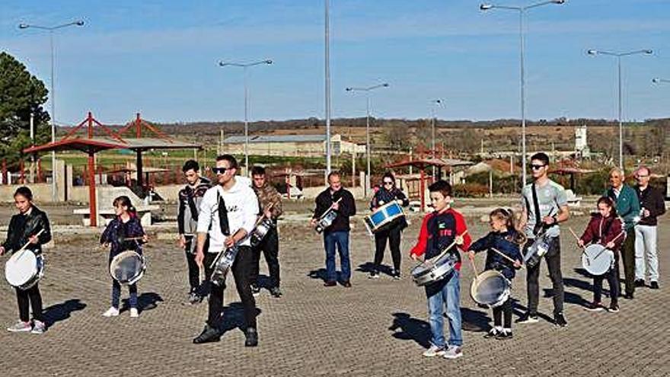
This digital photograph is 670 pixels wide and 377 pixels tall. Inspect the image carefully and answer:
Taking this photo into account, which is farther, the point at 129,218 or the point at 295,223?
the point at 295,223

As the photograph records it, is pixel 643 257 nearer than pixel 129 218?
No

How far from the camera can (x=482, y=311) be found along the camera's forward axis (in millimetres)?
13414

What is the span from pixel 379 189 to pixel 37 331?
706 centimetres

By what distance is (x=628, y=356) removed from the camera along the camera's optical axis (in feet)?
34.0

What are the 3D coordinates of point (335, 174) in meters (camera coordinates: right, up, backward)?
(0.01, 0.23, -16.98)

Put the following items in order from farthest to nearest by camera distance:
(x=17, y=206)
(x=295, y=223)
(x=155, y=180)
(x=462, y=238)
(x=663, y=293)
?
(x=155, y=180) > (x=295, y=223) > (x=663, y=293) > (x=17, y=206) > (x=462, y=238)

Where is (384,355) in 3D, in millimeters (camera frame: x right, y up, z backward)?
(483, -1616, -10555)

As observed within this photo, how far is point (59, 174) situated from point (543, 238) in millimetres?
50438

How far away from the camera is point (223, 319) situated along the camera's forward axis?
13.1 metres

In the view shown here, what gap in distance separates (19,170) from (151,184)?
12699 mm

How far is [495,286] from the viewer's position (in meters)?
10.8

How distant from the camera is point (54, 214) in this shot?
42.8 m

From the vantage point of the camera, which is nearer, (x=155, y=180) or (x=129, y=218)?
(x=129, y=218)

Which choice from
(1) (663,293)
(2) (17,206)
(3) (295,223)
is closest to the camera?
(2) (17,206)

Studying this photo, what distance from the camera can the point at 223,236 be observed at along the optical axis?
11141 millimetres

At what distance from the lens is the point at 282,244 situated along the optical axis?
26828 millimetres

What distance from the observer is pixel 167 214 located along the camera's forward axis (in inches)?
1649

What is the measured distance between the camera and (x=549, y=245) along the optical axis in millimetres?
12148

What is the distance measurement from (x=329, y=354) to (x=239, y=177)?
2.16 meters

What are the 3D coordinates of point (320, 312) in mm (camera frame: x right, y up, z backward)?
(-187, -1560, -13695)

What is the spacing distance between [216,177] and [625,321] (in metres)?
5.07

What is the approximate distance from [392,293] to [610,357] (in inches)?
222
